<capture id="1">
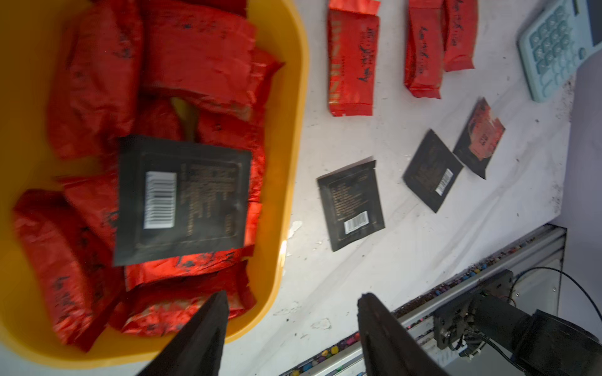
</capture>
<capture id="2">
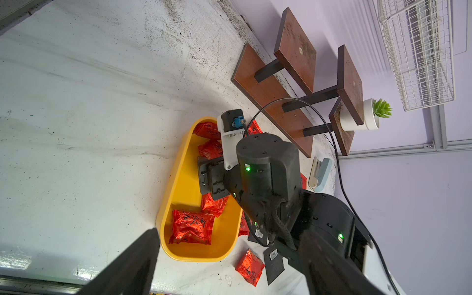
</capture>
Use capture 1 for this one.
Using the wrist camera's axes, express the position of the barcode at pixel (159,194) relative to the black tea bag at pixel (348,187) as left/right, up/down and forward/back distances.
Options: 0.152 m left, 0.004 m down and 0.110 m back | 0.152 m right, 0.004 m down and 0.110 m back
0.152 m left, 0.004 m down and 0.110 m back
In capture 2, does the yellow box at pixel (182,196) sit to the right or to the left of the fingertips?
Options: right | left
left
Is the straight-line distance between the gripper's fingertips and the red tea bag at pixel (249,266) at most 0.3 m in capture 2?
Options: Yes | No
No
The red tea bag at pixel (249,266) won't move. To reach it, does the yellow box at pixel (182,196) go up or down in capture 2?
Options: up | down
down
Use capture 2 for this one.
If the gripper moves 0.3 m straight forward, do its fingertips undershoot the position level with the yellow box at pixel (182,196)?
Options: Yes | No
No
